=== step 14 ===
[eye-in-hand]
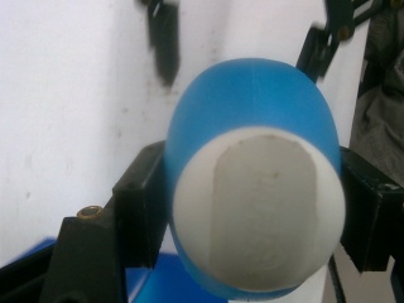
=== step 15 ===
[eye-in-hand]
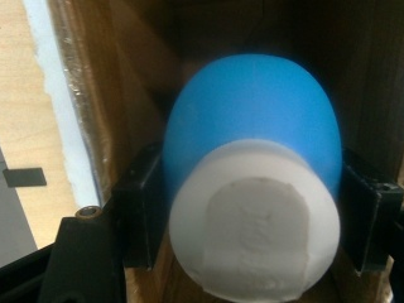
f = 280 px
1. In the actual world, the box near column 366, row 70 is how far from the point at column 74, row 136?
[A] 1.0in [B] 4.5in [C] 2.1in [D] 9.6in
[D] 9.6in
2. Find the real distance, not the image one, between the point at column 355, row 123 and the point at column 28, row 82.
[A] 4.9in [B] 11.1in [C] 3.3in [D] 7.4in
[B] 11.1in
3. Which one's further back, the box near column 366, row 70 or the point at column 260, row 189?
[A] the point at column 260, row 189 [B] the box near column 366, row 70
[B] the box near column 366, row 70
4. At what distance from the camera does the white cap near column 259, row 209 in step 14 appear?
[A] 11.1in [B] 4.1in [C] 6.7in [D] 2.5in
[D] 2.5in
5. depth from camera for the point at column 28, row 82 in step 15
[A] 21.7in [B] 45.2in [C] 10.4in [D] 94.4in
[C] 10.4in
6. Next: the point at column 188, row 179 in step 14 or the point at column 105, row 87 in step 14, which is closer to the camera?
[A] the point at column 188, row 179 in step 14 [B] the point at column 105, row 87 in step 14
[A] the point at column 188, row 179 in step 14
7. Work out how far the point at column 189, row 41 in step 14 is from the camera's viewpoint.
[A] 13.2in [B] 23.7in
[A] 13.2in
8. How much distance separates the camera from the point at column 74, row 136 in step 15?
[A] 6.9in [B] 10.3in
[B] 10.3in
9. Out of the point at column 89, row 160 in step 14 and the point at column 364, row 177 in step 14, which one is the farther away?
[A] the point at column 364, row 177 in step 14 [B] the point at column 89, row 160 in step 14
[B] the point at column 89, row 160 in step 14
